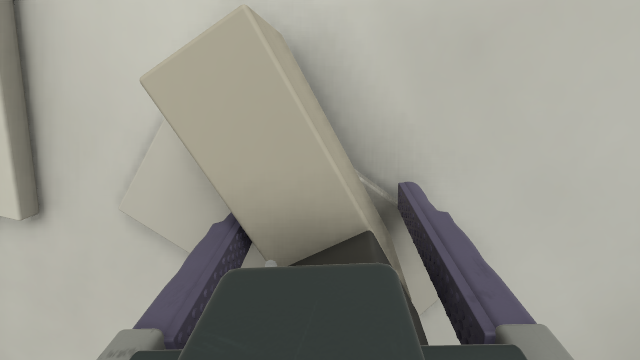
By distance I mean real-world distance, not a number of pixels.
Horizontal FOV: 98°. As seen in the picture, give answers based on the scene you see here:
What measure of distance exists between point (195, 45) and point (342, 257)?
0.308 ft

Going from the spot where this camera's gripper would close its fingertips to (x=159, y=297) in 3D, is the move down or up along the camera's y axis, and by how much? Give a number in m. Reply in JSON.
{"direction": "down", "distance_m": 0.026}

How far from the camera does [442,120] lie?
6.69 inches

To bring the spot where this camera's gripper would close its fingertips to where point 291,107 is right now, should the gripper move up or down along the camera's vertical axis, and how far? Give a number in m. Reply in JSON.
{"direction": "up", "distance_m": 0.038}

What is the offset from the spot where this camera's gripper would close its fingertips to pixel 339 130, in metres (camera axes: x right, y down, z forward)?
(0.007, -0.043, 0.008)

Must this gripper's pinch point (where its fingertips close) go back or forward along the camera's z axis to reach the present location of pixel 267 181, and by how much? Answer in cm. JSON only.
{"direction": "back", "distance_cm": 5.5}

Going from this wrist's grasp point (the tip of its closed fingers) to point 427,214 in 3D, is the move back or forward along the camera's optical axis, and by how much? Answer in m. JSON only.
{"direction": "back", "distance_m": 0.044}

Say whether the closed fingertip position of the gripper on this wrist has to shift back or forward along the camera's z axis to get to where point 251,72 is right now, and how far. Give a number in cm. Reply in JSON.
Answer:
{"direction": "back", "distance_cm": 6.8}

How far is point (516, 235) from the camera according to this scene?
0.627ft

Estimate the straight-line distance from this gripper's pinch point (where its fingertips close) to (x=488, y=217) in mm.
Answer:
111

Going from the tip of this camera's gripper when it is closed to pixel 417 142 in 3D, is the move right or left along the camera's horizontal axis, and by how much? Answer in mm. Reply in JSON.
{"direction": "right", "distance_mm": 56}

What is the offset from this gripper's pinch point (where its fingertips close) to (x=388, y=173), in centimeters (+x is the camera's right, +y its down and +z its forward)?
(3.9, -1.6, 1.5)

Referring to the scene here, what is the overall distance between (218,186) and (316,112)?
5.4 cm

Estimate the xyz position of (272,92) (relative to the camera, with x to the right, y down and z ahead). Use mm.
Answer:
(-17, -32, 102)

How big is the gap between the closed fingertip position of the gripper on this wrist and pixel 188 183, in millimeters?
93

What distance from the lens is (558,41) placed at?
15.2 centimetres

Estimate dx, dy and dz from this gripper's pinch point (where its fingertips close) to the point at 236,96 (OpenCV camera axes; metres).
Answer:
(-0.036, -0.042, -0.065)

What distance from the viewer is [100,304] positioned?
9.38 inches

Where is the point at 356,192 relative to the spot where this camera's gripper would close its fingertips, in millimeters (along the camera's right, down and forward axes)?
(11, -6, -41)
